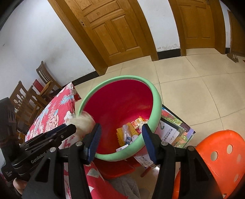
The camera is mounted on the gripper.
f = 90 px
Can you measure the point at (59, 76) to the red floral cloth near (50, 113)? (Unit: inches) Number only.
67.0
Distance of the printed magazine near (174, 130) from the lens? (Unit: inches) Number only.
13.4
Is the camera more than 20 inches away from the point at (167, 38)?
Yes
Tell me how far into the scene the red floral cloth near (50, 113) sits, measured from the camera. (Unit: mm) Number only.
336
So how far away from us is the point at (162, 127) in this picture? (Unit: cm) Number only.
36.9
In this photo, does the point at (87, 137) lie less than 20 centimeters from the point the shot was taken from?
Yes
